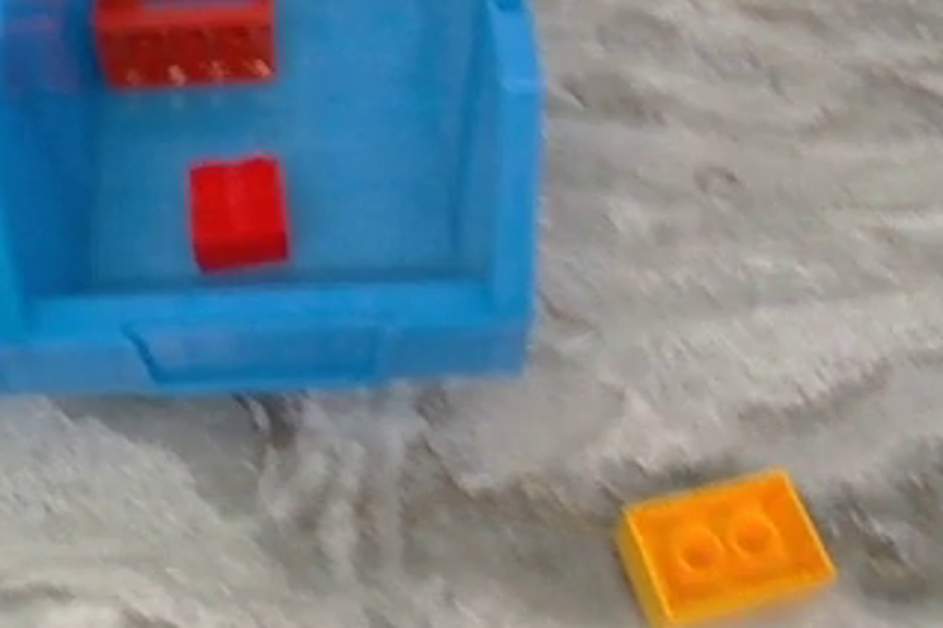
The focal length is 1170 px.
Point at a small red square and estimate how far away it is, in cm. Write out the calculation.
Location: (239, 218)
Endpoints: (232, 161), (243, 265)
Size in pixels = √((243 − 232)² + (265 − 161)²) = 105 px
Actual size ≈ 3.5 cm
Depth = focal length × actual size / size in pixels = 1170 × 3.5 / 105 = 39.0 cm
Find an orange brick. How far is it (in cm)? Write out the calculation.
Location: (736, 546)
Endpoints: (629, 575), (812, 524)
Size in pixels = √((812 − 629)² + (575 − 524)²) = 190 px
Actual size ≈ 5.2 cm
Depth = focal length × actual size / size in pixels = 1170 × 5.2 / 190 = 32.0 cm
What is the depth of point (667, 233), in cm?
39.8
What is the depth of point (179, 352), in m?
0.328
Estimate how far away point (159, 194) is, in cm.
41.1
